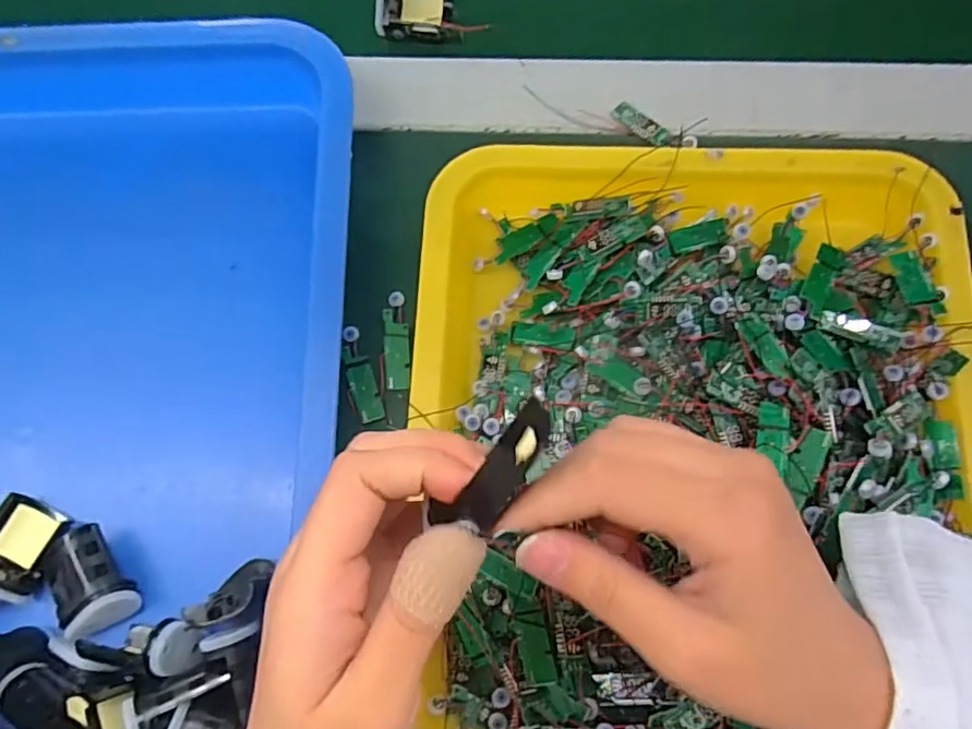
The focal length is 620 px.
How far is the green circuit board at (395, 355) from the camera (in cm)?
32.6
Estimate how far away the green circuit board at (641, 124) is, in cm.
34.7
